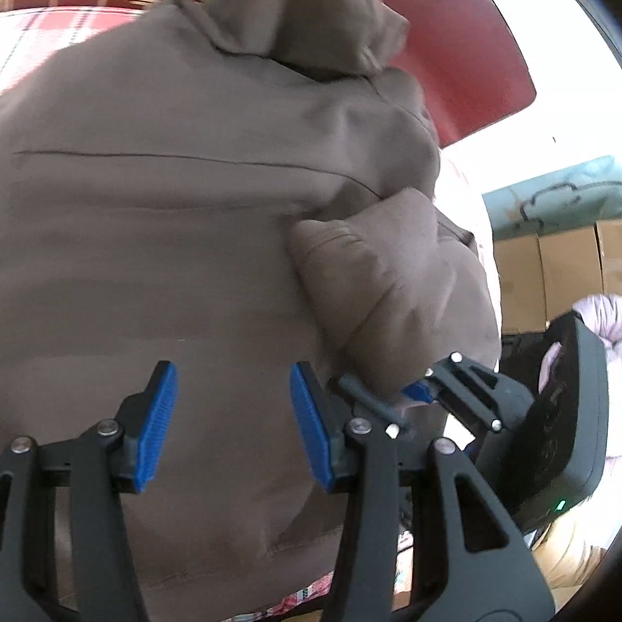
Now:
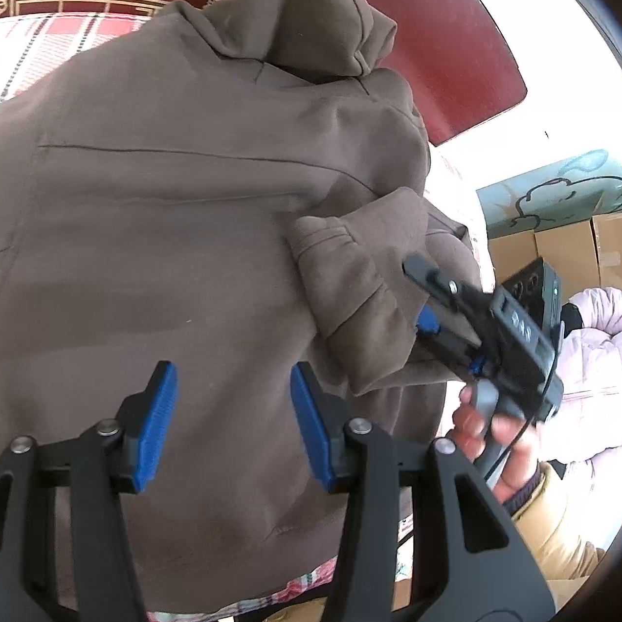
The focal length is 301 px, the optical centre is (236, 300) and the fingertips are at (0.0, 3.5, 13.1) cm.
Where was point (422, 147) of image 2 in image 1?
[432, 151]
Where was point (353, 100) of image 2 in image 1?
[362, 101]
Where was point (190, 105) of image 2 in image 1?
[184, 102]
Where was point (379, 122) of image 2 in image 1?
[388, 124]
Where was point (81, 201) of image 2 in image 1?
[66, 209]
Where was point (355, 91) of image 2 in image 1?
[364, 91]
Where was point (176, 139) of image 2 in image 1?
[168, 139]
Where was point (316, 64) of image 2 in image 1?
[322, 61]
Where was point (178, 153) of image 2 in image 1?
[172, 158]
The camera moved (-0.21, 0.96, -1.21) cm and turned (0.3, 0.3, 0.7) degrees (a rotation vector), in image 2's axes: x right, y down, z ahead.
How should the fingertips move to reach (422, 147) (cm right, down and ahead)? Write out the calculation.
In image 1: (432, 151)
Lens distortion: too large to triangulate
Estimated depth ≈ 21.8 cm
Right of the camera ≈ 17.6 cm
Down from the camera ≈ -14.5 cm
From the fingertips = (right, down, depth) - fingertips = (17.6, -14.5, 21.8) - (0.0, 3.5, 13.1) = (17.6, -18.0, 8.7) cm
Between the fingers? no
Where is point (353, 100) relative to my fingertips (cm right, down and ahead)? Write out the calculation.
In image 1: (362, 101)
Lens distortion: too large to triangulate
Estimated depth ≈ 20.2 cm
Right of the camera ≈ 10.0 cm
Down from the camera ≈ -17.1 cm
From the fingertips = (right, down, depth) - fingertips = (10.0, -17.1, 20.2) - (0.0, 3.5, 13.1) = (10.0, -20.6, 7.1) cm
Between the fingers? no
